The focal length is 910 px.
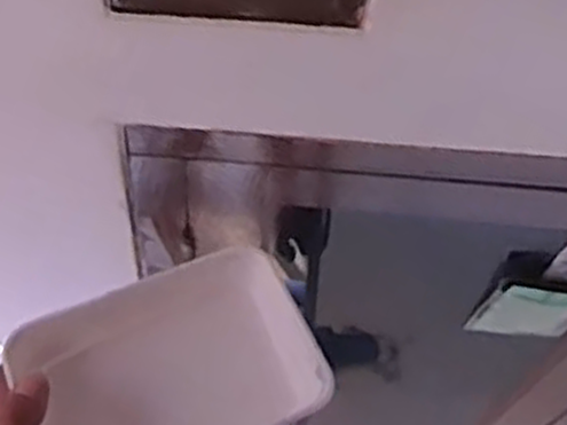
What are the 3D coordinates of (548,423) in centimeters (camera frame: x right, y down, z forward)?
(36.5, 29.0, 132.8)

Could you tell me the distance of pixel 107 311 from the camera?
0.54m

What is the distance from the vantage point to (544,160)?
69.3 centimetres

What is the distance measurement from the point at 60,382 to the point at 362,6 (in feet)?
0.94

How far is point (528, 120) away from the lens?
2.138 ft

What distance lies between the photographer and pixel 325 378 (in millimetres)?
531

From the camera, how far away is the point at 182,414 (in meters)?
0.54

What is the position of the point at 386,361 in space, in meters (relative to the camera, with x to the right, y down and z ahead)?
(0.318, 0.462, 2.941)

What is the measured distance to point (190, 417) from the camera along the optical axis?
0.54m

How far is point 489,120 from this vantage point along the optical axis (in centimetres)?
64.7

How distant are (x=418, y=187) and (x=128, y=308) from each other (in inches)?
13.01

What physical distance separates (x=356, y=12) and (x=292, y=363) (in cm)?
21.1

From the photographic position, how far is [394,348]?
2.93 meters

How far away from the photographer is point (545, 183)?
721 millimetres

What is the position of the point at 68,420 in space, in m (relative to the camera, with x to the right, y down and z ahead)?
(-0.126, 0.121, 0.534)
